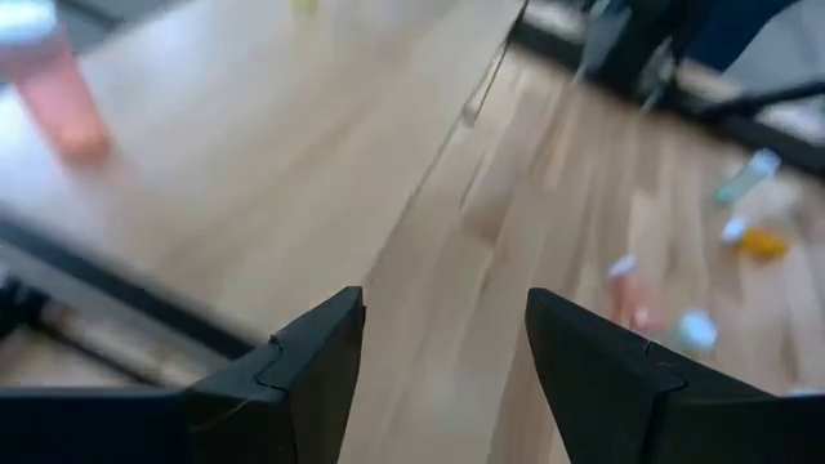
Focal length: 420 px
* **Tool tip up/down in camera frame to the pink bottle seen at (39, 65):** Up.
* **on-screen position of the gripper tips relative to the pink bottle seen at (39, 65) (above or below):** Below.
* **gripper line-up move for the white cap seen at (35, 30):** 13.7cm to the left, then 7.3cm up.
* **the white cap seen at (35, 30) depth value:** 13.9cm.
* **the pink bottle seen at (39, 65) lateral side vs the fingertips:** Left.
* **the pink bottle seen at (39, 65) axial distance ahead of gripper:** 6.2cm.
